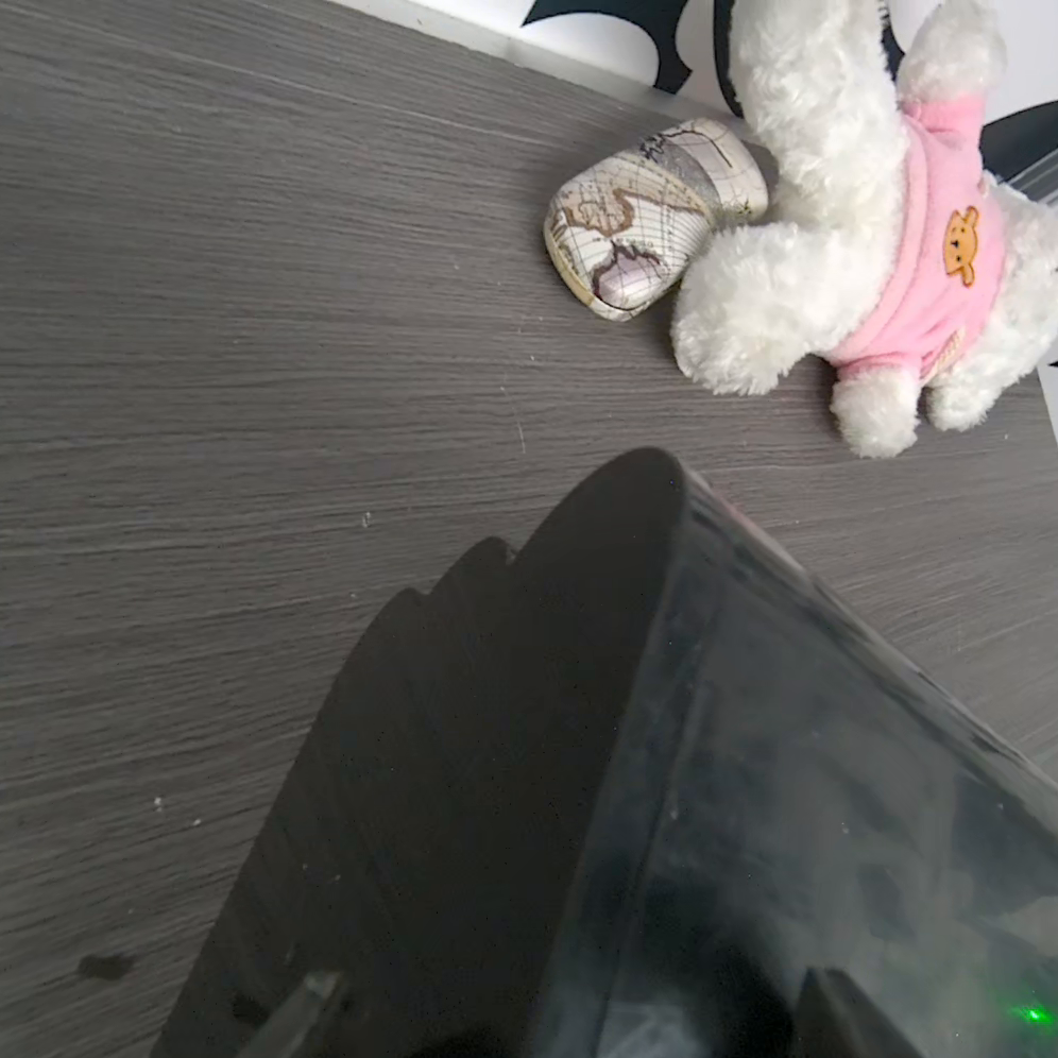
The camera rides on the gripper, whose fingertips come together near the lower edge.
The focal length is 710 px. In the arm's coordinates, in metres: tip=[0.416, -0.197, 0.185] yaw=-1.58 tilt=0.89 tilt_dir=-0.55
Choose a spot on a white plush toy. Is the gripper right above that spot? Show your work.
White plush toy: at (901, 272)
Going straight down, the gripper lands at: (563, 1016)
Gap right in the image ≈ 0.278 m
Gap up in the image ≈ 0.291 m
Image right, in the arm's axes = (cos(yaw), sin(yaw)) = (cos(-1.58), sin(-1.58)) = (-0.009, -1.000)
Image up, in the arm's axes = (-sin(yaw), cos(yaw)) = (1.000, -0.009)
Move = gap right × image right + gap up × image up = 0.278 × (-0.009, -1.000) + 0.291 × (1.000, -0.009) = (0.288, -0.281) m
Target = tip + move = (0.416, -0.197) + (0.288, -0.281) = (0.704, -0.478) m
Distance to move = √(0.288² + (-0.281)²) = 0.402 m
Lined up (within 0.02 m)? 0.402 ≥ 0.02, so no
